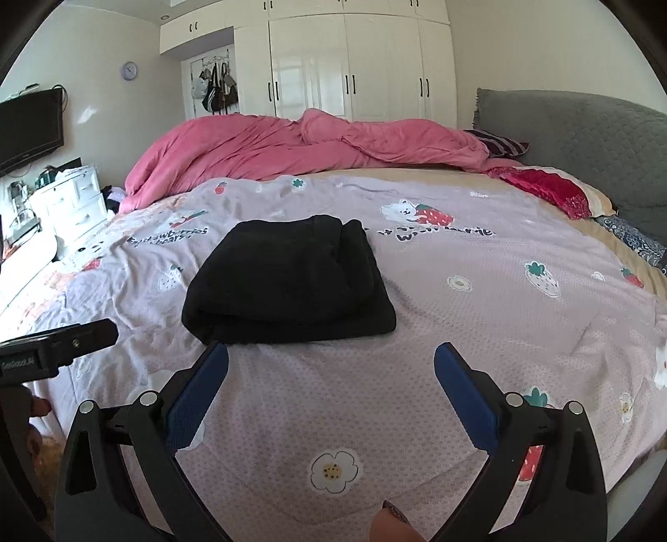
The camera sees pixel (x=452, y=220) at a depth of 463 mm.
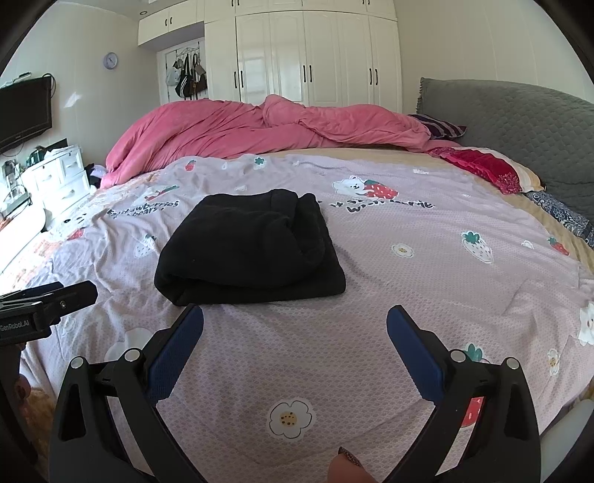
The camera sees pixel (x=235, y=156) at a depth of 1009 mm.
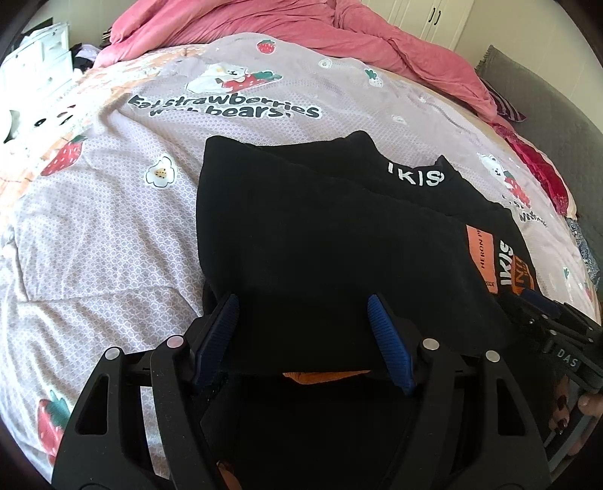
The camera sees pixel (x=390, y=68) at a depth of 722 mm.
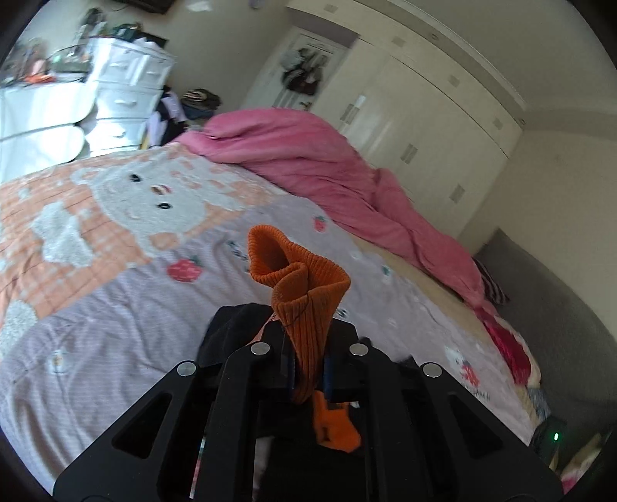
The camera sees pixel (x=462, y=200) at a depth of 2503 mm.
